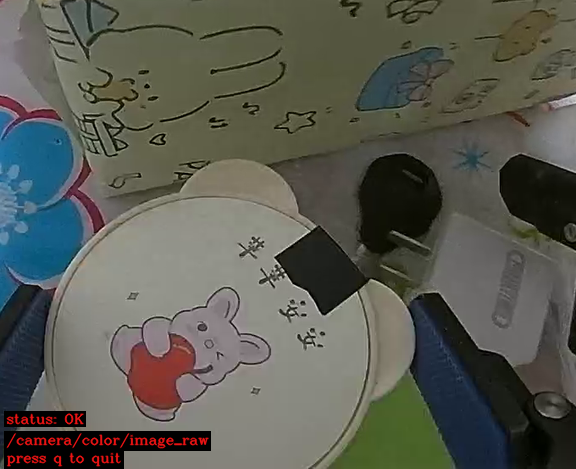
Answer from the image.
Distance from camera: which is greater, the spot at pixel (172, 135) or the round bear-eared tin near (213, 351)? spot at pixel (172, 135)
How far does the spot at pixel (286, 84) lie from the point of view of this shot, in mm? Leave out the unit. 133
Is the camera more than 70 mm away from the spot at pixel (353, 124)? Yes.
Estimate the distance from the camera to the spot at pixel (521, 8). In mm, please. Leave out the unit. 126
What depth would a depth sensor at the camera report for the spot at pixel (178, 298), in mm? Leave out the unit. 112
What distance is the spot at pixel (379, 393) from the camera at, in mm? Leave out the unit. 111
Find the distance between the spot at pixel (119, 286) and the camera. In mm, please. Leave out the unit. 112
